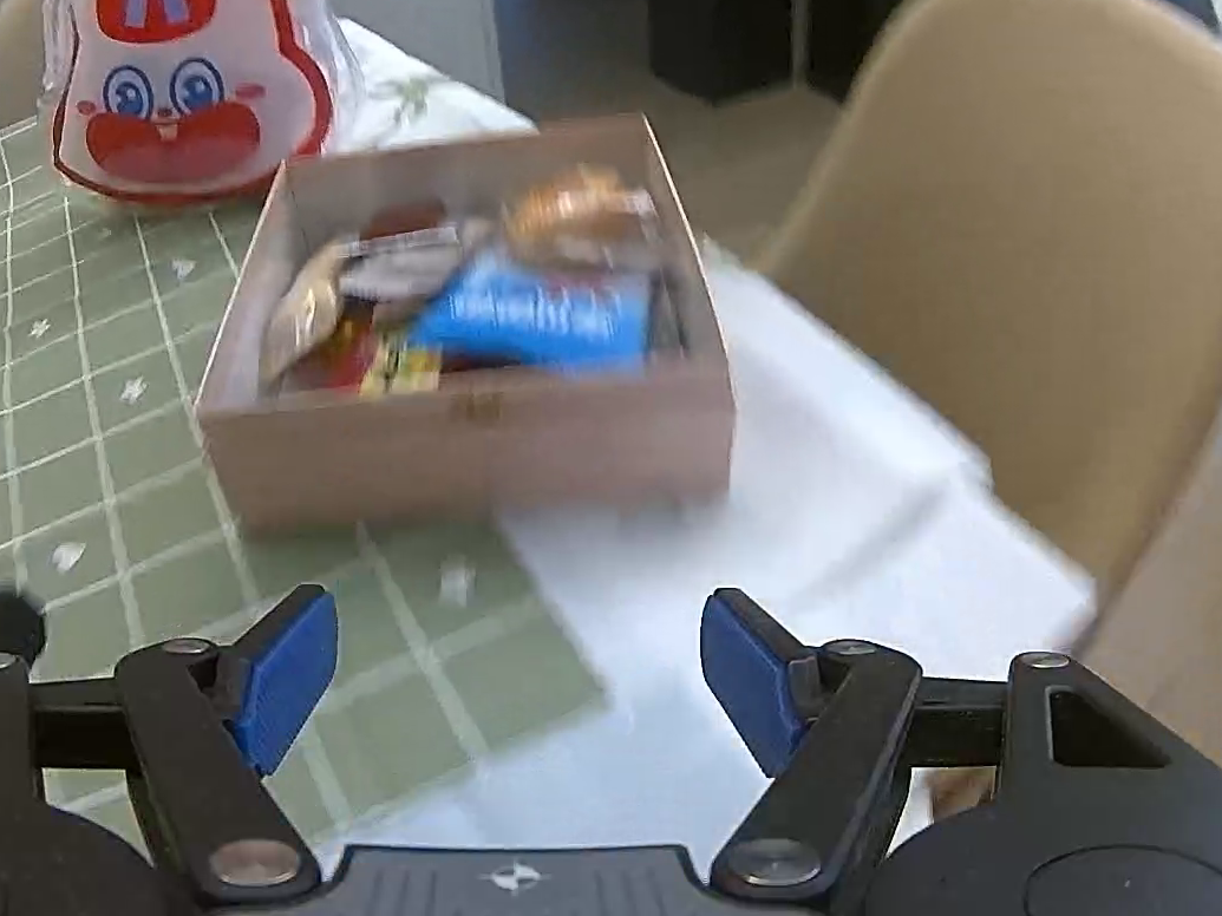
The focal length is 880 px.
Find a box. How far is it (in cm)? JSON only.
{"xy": [501, 436], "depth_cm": 31.7}
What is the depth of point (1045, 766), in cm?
6.2
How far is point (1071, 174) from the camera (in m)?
0.520
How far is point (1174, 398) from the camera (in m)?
0.461
